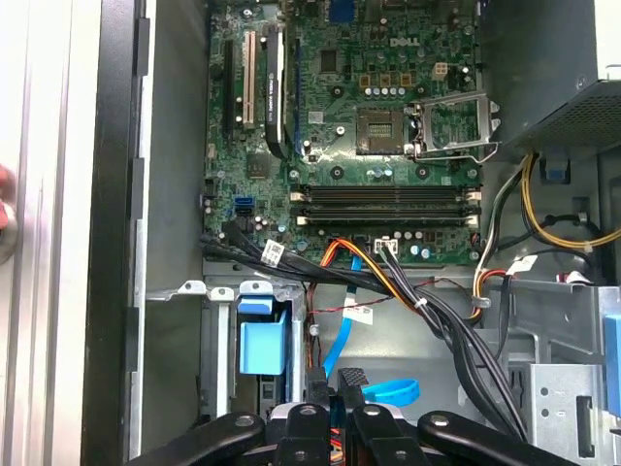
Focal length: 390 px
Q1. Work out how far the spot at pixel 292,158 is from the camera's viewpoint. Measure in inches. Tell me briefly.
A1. The depth is 13.6 inches.

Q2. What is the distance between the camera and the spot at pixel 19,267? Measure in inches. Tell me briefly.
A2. The spot at pixel 19,267 sits about 14.8 inches away.

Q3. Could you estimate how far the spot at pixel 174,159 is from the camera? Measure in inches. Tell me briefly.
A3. I'd say 10.8 inches.

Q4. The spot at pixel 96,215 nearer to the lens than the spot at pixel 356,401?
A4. No

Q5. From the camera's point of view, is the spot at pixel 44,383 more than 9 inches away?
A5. Yes

